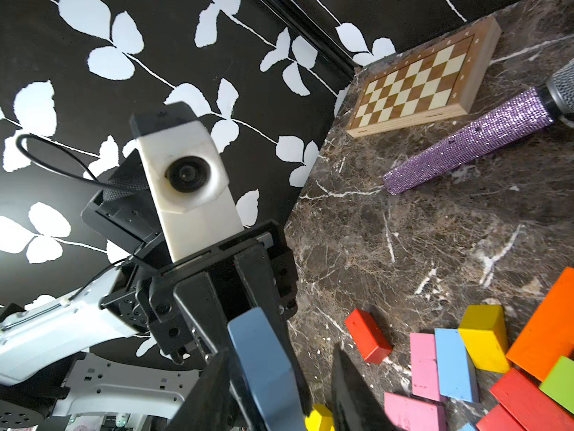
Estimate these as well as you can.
In gripper coordinates, how is the blue block at (455,367) offset from the fingertips, in metres? -> Right: 0.178 m / down: 0.141 m / forward: 0.094 m
up or down in the cam view to aim at the glittery purple bar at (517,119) -> Up
Lateral shift needed to align the end effector with the orange block at (373,346), in metres? -> Right: 0.123 m
Work out how far left or right the glittery purple bar is from the claw. I need it in metres. -> Right: 0.251 m
What is the projected distance from the fingertips to the orange block at (373,346) along the approach direction, in metres? -> 0.147 m
